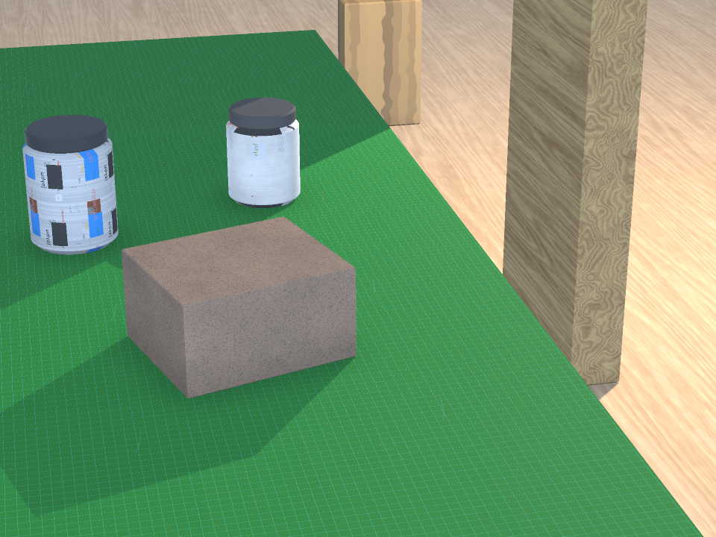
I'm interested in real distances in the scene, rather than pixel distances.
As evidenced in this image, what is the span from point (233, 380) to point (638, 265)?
6.824 feet

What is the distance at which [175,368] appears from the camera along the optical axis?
4.254 ft

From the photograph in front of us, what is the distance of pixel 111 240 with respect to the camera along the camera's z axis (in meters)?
1.58

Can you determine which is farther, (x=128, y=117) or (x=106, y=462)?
(x=128, y=117)

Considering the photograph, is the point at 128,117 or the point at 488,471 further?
the point at 128,117

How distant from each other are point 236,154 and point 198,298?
42.8 cm

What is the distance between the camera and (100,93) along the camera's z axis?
2074mm

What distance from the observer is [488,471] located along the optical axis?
1179 millimetres

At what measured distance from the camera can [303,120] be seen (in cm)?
196.7

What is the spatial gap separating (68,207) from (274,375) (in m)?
0.35

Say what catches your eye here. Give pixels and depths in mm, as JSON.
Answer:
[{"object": "box", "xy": [239, 305], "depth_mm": 1277}]

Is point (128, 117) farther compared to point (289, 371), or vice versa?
point (128, 117)

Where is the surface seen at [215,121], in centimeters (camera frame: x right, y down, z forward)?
(-18.2, -18.8, 196.5)

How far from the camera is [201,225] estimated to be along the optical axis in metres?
1.64

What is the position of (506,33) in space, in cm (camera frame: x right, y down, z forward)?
(48.0, -75.7, 497.2)

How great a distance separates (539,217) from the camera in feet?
9.28

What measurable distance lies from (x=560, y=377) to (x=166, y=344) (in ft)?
1.11

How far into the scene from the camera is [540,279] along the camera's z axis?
2.86 m
